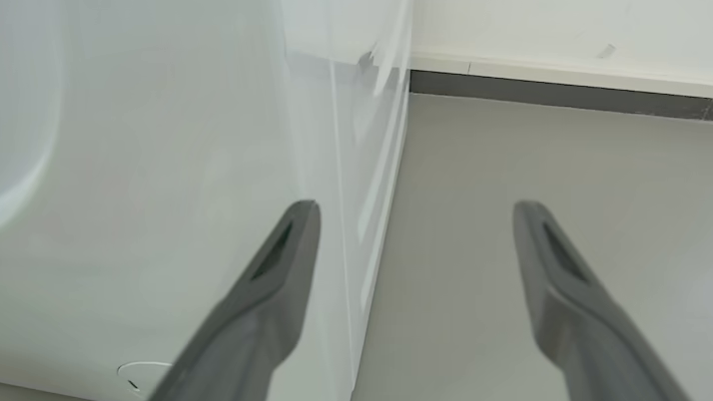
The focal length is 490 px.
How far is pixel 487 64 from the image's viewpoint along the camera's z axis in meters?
0.787

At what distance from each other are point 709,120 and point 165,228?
0.880m

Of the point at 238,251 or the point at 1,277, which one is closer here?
the point at 238,251

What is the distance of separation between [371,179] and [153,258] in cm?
19.9

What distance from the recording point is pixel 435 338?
520 millimetres

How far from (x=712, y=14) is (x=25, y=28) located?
822 mm

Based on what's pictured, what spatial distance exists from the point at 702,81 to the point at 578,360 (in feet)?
2.800

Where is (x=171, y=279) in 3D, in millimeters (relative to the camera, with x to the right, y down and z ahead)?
(-100, 43, 278)

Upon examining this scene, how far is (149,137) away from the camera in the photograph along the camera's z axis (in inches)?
7.92

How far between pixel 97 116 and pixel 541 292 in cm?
18.1

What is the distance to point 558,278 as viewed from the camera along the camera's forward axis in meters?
0.084

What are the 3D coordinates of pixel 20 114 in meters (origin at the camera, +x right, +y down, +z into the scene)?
(-0.151, -0.039, 0.234)

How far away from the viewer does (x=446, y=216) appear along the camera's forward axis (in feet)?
2.124

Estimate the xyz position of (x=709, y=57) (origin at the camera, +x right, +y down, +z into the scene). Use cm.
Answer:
(54.7, -22.3, 69.8)

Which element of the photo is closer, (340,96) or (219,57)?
(219,57)

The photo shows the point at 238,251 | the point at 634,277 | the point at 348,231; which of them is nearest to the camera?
the point at 238,251

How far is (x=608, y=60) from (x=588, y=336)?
793 millimetres

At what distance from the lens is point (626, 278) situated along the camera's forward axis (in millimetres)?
563

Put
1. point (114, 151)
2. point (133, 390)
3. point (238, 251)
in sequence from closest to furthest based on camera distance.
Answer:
point (114, 151), point (238, 251), point (133, 390)

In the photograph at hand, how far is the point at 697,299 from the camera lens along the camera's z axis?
53.5 centimetres

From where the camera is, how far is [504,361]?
497 mm

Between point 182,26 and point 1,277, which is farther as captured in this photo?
point 1,277

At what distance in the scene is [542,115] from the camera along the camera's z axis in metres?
0.798
